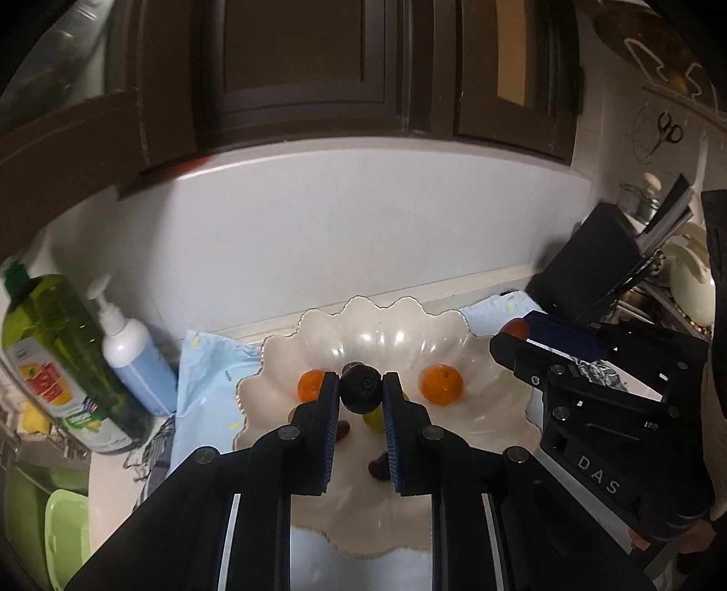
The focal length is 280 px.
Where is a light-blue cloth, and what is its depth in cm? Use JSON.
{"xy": [213, 362], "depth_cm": 29.8}
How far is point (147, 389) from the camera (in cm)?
22.8
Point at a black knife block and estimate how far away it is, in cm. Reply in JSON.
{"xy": [581, 282], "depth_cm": 33.7}
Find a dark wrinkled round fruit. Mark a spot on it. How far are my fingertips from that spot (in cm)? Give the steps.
Where the fingertips would meet: pixel (359, 381), depth ≈ 13.1 cm
Dark wrinkled round fruit: pixel (362, 393), depth ≈ 11.8 cm
Forward = object depth - fingertip depth = 11.8 - 13.1 = -1.3 cm
Right of the fingertips ≈ 0.1 cm
Down from the fingertips ≈ 0.2 cm
Total distance = sqrt(forward^2 + right^2 + down^2) = sqrt((-1.3)^2 + 0.1^2 + 0.2^2) = 1.3 cm
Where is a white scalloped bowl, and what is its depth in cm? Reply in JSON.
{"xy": [362, 516], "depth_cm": 19.2}
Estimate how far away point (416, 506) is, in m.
0.199
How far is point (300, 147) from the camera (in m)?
0.244
